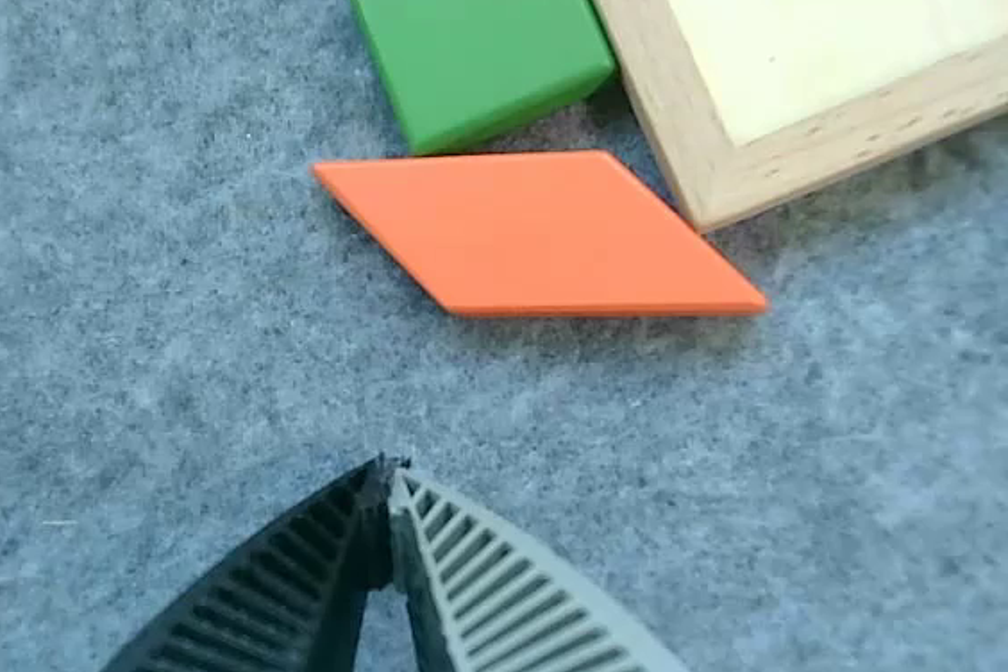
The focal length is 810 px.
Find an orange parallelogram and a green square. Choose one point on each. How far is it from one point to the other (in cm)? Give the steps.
Orange parallelogram: pixel (556, 233), depth ≈ 12.4 cm
Green square: pixel (481, 27), depth ≈ 12.8 cm
Difference in the image plane ≈ 3.5 cm
Depth difference = 12.8 - 12.4 = 0.4 cm
Total distance = √(difference in the image plane² + depth difference²) = √(3.5² + 0.4²) = 3.5 cm
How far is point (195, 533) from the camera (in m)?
0.143
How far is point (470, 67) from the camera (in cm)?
12.8
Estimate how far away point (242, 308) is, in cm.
14.4
